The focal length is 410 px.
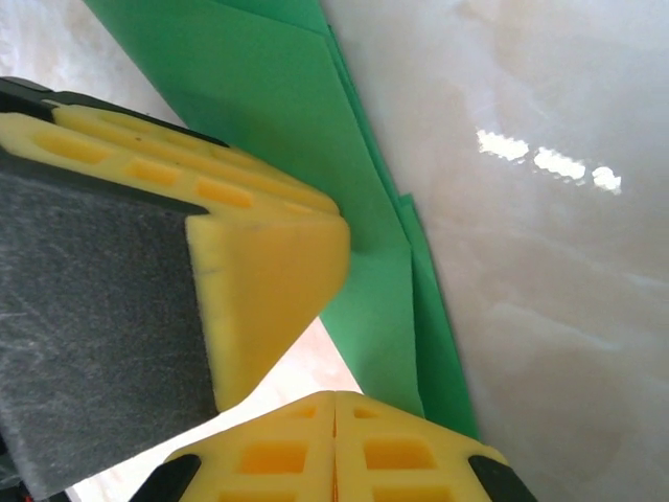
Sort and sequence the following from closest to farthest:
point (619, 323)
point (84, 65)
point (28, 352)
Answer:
point (28, 352), point (619, 323), point (84, 65)

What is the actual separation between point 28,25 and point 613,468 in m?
0.27

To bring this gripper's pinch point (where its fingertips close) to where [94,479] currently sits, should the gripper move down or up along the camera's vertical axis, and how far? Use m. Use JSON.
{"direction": "down", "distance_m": 0.109}

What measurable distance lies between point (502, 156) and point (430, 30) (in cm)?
2.8

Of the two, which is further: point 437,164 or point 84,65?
point 84,65

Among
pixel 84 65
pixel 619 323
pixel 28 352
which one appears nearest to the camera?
pixel 28 352

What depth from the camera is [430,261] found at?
8.5cm

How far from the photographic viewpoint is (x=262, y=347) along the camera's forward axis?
2.71 inches

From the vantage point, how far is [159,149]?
0.08 meters

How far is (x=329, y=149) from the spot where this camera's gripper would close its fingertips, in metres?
0.06

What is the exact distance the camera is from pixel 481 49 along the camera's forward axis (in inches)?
2.83

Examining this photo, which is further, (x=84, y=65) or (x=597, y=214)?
(x=84, y=65)

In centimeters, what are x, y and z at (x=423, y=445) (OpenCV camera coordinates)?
(1.5, 3.2, 6.8)

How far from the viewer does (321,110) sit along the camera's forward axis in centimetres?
9.2

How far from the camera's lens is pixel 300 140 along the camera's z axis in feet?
0.32

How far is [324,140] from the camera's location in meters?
0.09

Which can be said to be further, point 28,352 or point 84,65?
point 84,65

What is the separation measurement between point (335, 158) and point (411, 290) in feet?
0.11

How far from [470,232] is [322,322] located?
46mm

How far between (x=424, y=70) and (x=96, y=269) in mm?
66

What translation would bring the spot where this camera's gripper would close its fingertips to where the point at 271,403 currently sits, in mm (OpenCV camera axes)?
(-21, 11, 37)

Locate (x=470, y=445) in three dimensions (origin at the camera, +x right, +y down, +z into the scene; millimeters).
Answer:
(22, 31, 66)

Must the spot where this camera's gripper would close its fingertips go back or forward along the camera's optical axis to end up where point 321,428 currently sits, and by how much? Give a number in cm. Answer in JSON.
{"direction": "back", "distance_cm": 2.1}

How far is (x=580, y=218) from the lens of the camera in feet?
0.22

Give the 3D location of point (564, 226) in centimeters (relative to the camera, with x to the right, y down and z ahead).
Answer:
(3.9, -0.5, 6.9)

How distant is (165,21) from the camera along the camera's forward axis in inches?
4.00

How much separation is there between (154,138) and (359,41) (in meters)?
0.05
